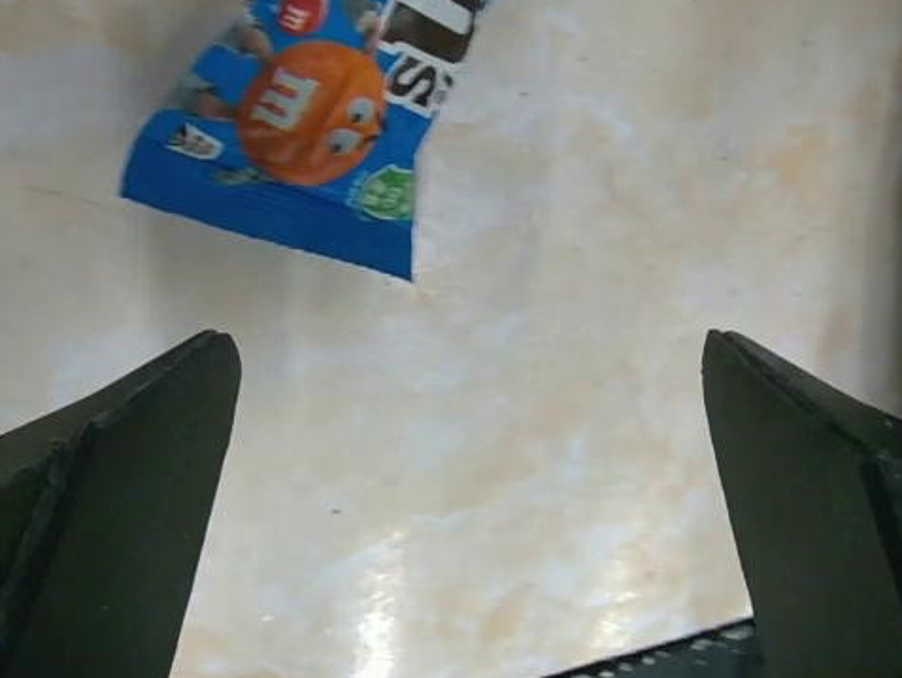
How far is the blue bag seen at (274, 150) from me, looking through this camera, in cm?
Roughly 16.2 centimeters.
Where is the blue bag seen at (274, 150) left-right relative to the gripper fingers, and how far, in cm?
3.9 centimeters to the left.
